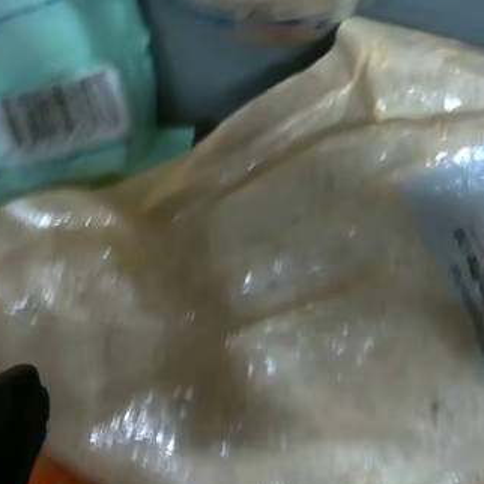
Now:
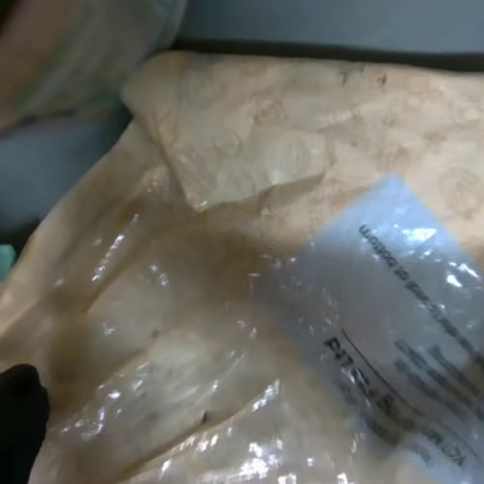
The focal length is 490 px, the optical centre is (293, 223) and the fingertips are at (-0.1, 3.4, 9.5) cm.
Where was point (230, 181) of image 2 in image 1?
[414, 100]
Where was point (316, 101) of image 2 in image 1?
out of view
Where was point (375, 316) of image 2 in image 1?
out of view
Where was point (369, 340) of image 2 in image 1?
out of view
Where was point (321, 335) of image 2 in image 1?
[452, 224]
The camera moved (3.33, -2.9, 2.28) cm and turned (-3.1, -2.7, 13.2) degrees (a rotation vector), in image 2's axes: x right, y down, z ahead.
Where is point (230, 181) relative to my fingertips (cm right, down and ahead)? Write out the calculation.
Same point in image 1: (414, 100)
Lens distortion: small
Corrected for the turn = (414, 100) rotated by (3.1, 2.7, -13.2) degrees = (405, 42)
Shift in x = 405 - 230 = 175 px
Pixels from centre = 405 - 293 = 112 px
Depth = (focal length · move right - pixels from centre · move ahead) / shift = (490 · 3.33 - 112 · 2.28) / 175 = (1631.7 - 255.36) / 175 = 1376.34 / 175 = 7.9 cm
Right of the camera = (x - centre x) · depth / focal length = (230 - 293) · 7.9 / 490 = -1.0 cm
Down from the camera = (y - centre y) · depth / focal length = (181 - 223) · 7.9 / 490 = -0.7 cm
From the fingertips = (right, down, depth) - fingertips = (-1.0, -0.7, 7.9) - (-0.1, 3.4, 9.5) = (-0.9, -4.1, -1.6) cm
Is that point where the fingertips would close? no
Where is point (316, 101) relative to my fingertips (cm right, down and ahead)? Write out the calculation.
Same point in image 1: out of view, so can't triangulate
Depth by eye ≈ 7.9 cm
Right of the camera = (x - centre x) · depth / focal length = (316 - 293) · 7.9 / 490 = 0.4 cm
Down from the camera = (y - centre y) · depth / focal length = (101 - 223) · 7.9 / 490 = -2.0 cm
From the fingertips = (right, down, depth) - fingertips = (0.4, -2.0, 7.9) - (-0.1, 3.4, 9.5) = (0.5, -5.4, -1.6) cm
Is that point where the fingertips would close? no
